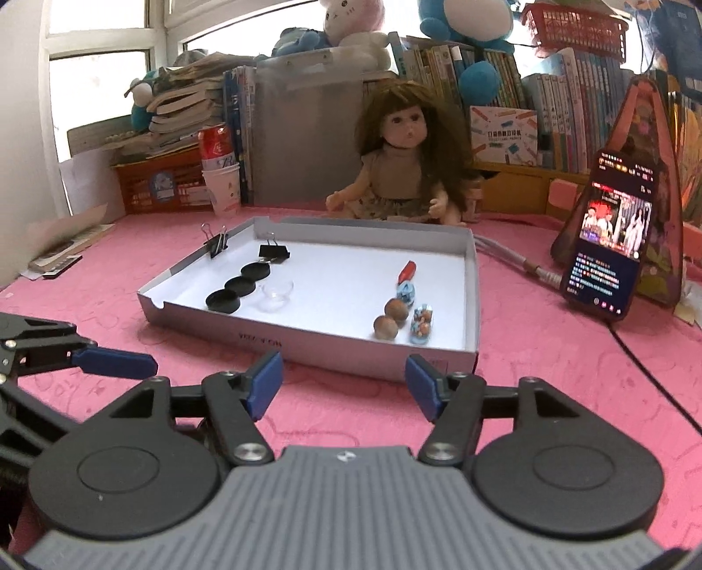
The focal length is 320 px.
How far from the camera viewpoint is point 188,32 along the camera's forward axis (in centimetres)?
71.3

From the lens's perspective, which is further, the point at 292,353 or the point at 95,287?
the point at 95,287

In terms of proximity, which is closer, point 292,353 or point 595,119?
point 292,353

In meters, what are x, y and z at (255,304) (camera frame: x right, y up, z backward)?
(-0.090, -0.025, -0.313)

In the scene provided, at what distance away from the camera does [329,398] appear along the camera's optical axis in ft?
0.687

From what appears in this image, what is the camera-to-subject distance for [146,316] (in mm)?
285

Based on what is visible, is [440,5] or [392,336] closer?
[392,336]

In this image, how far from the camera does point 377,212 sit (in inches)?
19.93

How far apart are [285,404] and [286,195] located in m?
0.474

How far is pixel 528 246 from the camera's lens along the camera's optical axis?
15.94 inches

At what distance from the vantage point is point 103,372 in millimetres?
153

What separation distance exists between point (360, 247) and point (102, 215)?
64.3cm

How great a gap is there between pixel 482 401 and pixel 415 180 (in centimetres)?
43.2

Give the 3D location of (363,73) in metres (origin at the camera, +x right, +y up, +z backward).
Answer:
(0.030, 0.368, -0.502)

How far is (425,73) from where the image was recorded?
50.7 centimetres

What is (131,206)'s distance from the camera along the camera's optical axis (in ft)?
2.494

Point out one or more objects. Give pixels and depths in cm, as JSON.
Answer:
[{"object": "bear clip", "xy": [421, 326], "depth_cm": 25.1}, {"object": "blue clip", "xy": [404, 290], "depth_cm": 30.0}, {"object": "paper cup", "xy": [219, 175], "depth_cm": 56.7}, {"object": "black binder clip", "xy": [273, 252], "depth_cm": 38.9}, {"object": "doll", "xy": [403, 175], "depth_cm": 47.1}, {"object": "shallow grey tray", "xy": [307, 337], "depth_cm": 21.9}]

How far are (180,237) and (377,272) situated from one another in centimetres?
36.9
